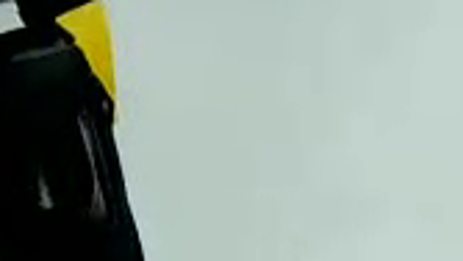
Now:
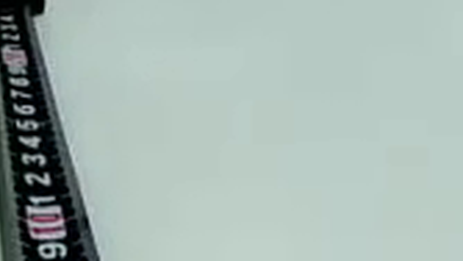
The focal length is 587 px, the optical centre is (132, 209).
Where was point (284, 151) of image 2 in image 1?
out of view
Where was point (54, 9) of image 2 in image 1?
out of view
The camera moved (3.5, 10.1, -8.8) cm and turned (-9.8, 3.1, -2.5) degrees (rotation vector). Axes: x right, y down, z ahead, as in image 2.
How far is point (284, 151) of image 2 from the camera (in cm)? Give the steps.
Match in image 1: out of view, so can't triangulate
Estimated depth ≈ 19.9 cm
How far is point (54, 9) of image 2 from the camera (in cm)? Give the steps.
Match in image 1: out of view, so can't triangulate
Estimated depth ≈ 28.1 cm
